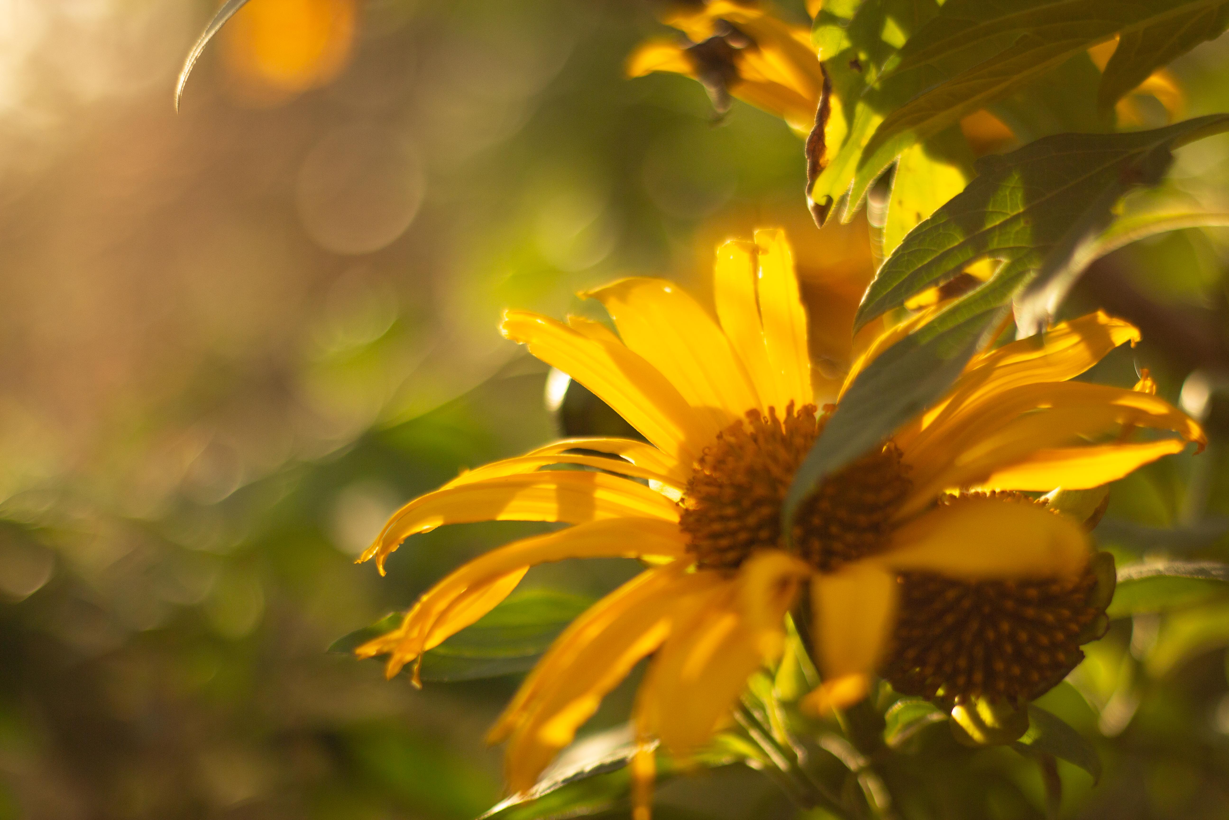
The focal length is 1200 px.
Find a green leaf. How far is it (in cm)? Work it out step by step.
Position in the image: (489, 638)
Endpoints: (329, 650), (588, 606)
Size in pixels = sqrt((588 - 329)^2 + (650 - 606)^2) = 263 px
Real size ≈ 3.9 cm
Distance = focal length * real size / size in pixels = 1200 * 3.9 / 263 = 17.8 cm
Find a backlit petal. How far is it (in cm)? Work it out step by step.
Position in the image: (509, 562)
Endpoints: (356, 653), (671, 523)
Size in pixels = sqrt((671 - 356)^2 + (653 - 523)^2) = 341 px
Real size ≈ 4.1 cm
Distance = focal length * real size / size in pixels = 1200 * 4.1 / 341 = 14.4 cm
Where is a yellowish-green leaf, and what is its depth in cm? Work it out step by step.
Position in the image: (926, 182)
Endpoints: (884, 255), (961, 134)
Size in pixels = sqrt((961 - 884)^2 + (255 - 134)^2) = 143 px
Real size ≈ 2.0 cm
Distance = focal length * real size / size in pixels = 1200 * 2.0 / 143 = 16.8 cm
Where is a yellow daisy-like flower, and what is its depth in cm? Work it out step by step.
Position in the image: (739, 494)
Endpoints: (364, 648), (1163, 402)
Size in pixels = sqrt((1163 - 364)^2 + (648 - 402)^2) = 836 px
Real size ≈ 10.4 cm
Distance = focal length * real size / size in pixels = 1200 * 10.4 / 836 = 14.9 cm
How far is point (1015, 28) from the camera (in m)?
0.14
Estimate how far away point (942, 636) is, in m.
0.14
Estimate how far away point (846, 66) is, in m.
0.14
